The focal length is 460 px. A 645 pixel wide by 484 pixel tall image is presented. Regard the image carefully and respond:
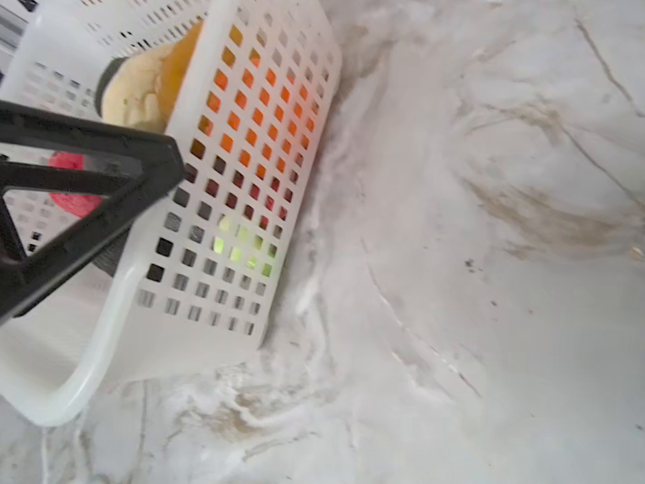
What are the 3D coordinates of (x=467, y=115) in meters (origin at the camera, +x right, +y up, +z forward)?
(0.072, 0.057, 0.225)

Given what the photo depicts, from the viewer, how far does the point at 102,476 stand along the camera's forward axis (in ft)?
1.117

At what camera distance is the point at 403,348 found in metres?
0.207

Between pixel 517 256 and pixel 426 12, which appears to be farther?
pixel 426 12

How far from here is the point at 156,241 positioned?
195 mm

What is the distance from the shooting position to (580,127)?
0.186m

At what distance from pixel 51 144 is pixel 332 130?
16.8cm

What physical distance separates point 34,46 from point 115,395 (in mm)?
250

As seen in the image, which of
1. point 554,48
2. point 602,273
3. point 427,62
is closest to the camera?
point 602,273

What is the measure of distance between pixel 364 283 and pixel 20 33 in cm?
61.0

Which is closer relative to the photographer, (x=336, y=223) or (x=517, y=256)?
(x=517, y=256)

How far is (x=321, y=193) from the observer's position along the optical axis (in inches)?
10.92

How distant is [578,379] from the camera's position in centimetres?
15.6

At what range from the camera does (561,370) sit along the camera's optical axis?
6.30 inches

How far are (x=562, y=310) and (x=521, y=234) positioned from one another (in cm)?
3.5

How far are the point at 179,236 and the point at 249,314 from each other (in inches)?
2.50

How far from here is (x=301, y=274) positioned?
26.8cm

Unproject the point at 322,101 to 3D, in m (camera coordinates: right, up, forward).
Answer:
(0.002, 0.077, 0.280)

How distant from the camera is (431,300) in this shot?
0.205 meters

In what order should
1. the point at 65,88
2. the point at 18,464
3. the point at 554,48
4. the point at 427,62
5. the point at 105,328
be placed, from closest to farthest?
the point at 105,328 → the point at 554,48 → the point at 427,62 → the point at 65,88 → the point at 18,464

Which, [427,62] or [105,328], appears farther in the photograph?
[427,62]

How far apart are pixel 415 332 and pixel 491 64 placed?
0.128 m

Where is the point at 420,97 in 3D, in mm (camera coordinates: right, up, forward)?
(54, 72, 248)
